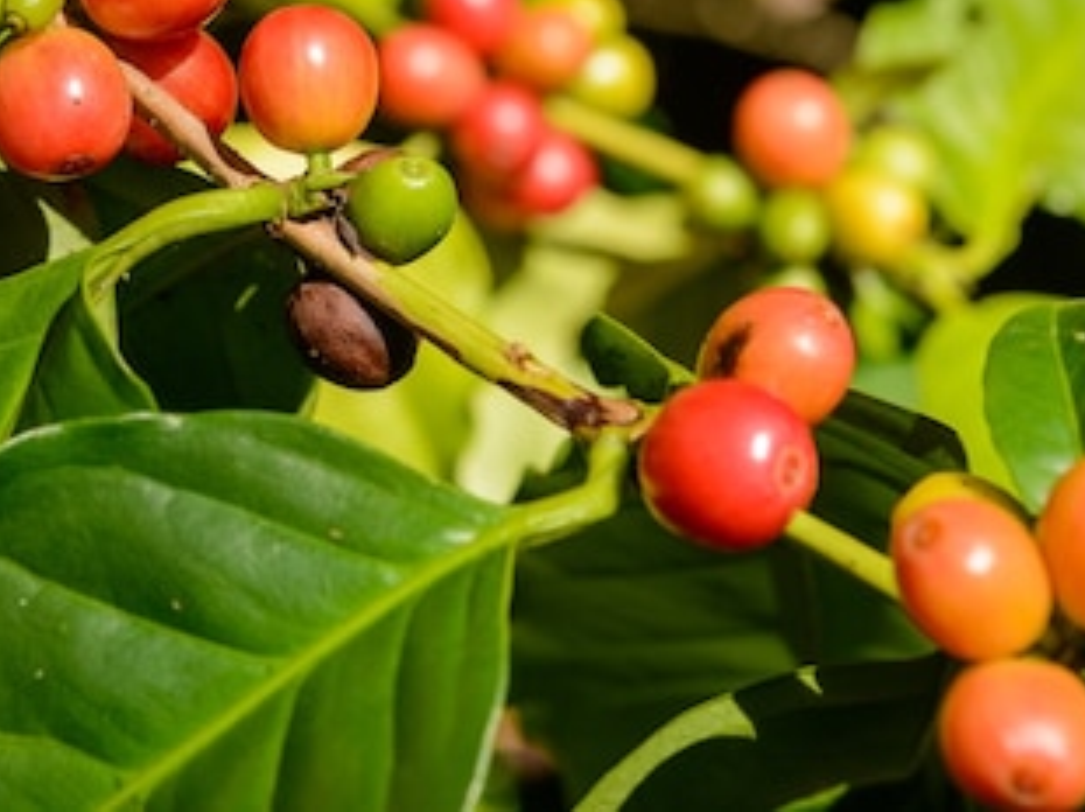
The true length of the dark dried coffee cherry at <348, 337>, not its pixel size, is 1.2 cm.
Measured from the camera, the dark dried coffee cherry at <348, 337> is 29.3 cm away.
